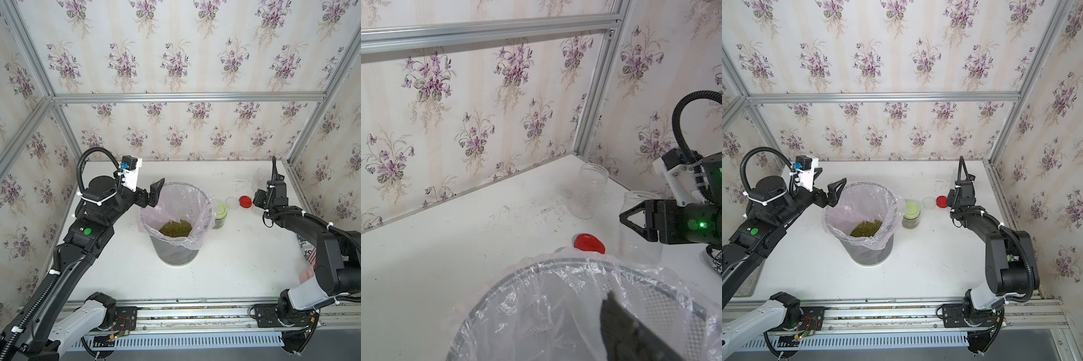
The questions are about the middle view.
Relative to the camera, the spot at <468, 129> sits at a depth of 64.4 cm.
As the crow flies, the spot at <501, 149> to the spot at <365, 238> is 42.7 cm.
Along the optical axis, the spot at <578, 22> lies beyond the spot at <365, 238> by 19.5 cm.
